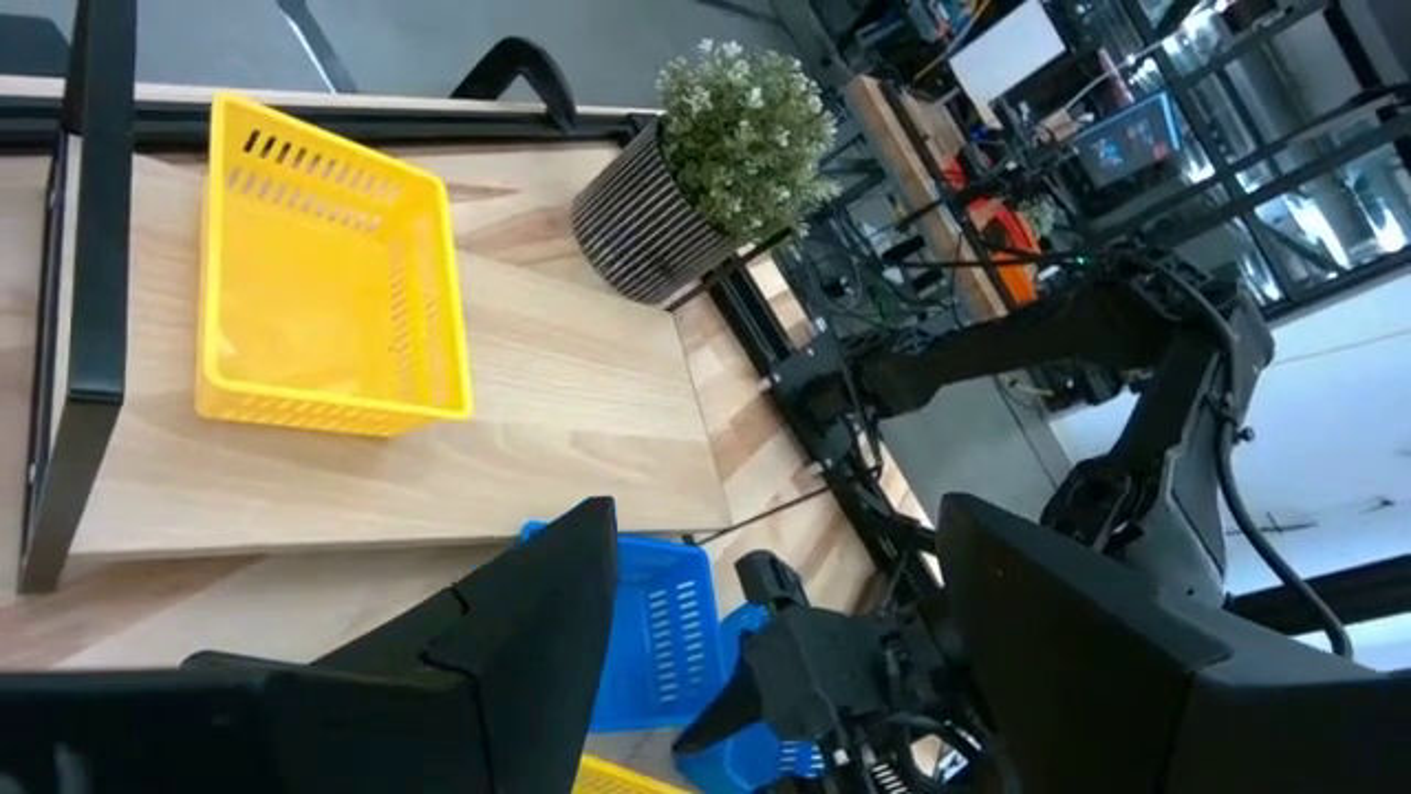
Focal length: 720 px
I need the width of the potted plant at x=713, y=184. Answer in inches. 5.3
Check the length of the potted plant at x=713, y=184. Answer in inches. 9.2
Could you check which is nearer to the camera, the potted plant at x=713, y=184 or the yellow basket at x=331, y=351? yellow basket
